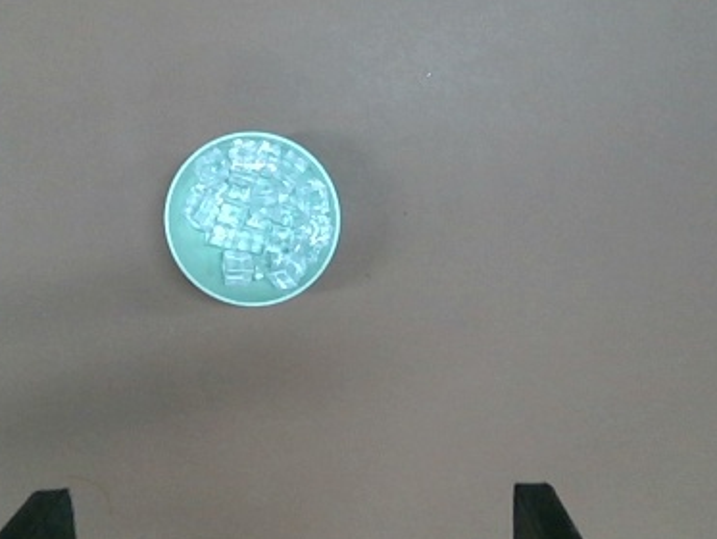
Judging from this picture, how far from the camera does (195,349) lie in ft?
2.089

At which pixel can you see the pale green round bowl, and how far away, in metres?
[183,243], 0.581 metres

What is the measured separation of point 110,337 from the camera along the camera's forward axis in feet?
2.073

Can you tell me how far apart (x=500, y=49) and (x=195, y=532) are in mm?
492

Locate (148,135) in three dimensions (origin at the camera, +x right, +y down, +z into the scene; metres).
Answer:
(-0.173, -0.110, 0.605)

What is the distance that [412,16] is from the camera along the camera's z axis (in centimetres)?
59.9

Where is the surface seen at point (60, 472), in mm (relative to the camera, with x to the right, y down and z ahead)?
(-259, 176, 649)

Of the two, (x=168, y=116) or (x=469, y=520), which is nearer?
(x=168, y=116)

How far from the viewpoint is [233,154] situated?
1.885ft

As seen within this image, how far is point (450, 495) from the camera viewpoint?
0.670 m

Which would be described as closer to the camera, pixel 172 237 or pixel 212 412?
pixel 172 237

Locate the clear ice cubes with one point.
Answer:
(252, 218)

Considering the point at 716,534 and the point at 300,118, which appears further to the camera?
the point at 716,534

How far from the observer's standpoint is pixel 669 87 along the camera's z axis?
0.618 m

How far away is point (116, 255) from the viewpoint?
62.0cm

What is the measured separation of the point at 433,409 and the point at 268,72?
0.319 m

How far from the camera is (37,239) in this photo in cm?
61.5

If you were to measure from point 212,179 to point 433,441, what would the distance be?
296 mm

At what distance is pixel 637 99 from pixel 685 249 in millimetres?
136
